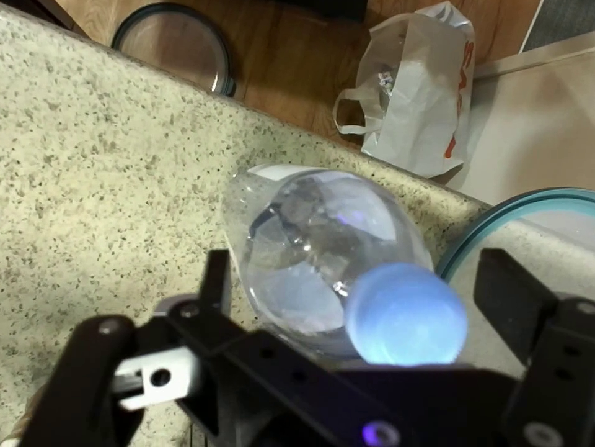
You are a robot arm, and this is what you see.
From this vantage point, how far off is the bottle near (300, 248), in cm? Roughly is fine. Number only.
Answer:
18
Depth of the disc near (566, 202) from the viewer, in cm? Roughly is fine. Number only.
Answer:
42
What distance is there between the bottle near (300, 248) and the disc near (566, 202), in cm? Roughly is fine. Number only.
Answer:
34
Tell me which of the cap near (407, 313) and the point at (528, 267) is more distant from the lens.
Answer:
point at (528, 267)
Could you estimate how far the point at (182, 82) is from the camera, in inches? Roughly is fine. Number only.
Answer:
13
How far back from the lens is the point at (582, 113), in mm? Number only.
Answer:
793
